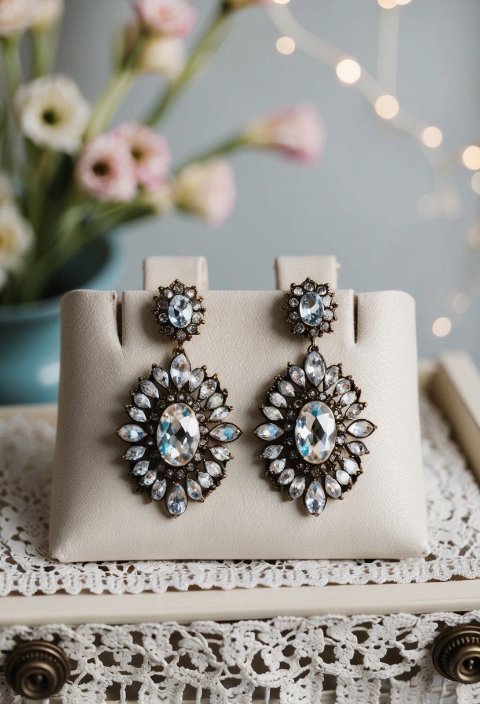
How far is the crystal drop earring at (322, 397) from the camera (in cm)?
29.6
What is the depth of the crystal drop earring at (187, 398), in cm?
29.5
